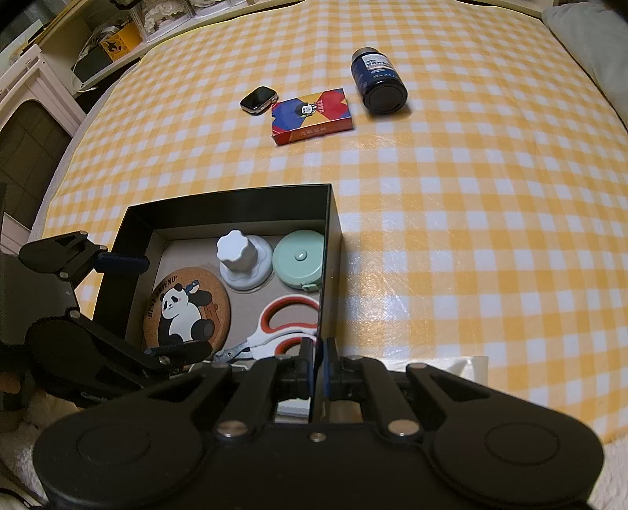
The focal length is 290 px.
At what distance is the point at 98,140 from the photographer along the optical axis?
38.7cm

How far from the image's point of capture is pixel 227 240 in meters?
0.23

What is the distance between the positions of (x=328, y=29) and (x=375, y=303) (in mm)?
449

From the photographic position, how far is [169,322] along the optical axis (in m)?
0.24

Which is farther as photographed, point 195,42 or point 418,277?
point 195,42

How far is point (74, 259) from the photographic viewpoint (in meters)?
0.16

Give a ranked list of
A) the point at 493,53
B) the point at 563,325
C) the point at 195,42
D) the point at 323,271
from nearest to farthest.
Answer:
the point at 323,271, the point at 563,325, the point at 493,53, the point at 195,42

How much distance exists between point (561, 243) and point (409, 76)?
0.27m

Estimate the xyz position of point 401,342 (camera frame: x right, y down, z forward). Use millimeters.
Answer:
(61, 53, 210)

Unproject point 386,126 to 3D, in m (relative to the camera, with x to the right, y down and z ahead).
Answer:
(0.073, -0.160, 0.287)

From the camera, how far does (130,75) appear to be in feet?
1.50

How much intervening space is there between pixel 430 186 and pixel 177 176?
292mm

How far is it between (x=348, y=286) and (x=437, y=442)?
0.615 ft

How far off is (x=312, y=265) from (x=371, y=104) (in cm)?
19.5

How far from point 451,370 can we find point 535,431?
0.15 meters

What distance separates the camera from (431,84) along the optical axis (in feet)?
0.96

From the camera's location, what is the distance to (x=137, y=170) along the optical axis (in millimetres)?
339

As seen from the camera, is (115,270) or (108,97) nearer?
(115,270)

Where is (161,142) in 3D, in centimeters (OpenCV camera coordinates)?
(-23.1, -18.7, 34.9)

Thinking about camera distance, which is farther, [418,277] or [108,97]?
[108,97]

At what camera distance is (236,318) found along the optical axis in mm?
239

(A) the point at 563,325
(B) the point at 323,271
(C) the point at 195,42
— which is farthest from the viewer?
(C) the point at 195,42

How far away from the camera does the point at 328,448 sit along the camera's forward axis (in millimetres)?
50
